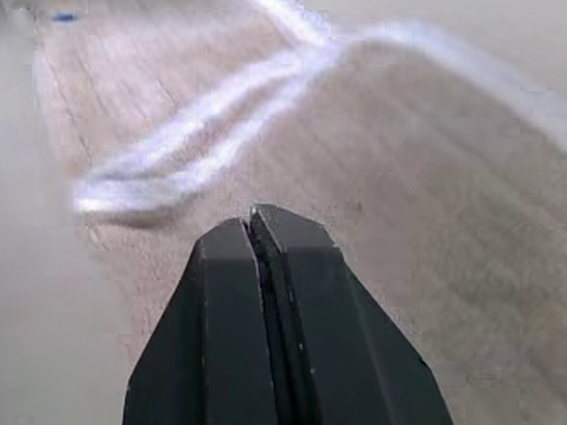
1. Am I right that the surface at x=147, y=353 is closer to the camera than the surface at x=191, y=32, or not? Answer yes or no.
Yes.
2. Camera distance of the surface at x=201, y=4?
29.6cm.
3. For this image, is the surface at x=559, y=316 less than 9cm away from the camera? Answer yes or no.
No.
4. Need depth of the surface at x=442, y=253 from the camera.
17.6cm.
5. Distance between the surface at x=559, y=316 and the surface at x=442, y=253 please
3.0cm.
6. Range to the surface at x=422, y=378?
6.9cm.
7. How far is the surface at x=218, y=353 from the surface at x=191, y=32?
23.5cm.
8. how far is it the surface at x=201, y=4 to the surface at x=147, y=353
25.2cm.
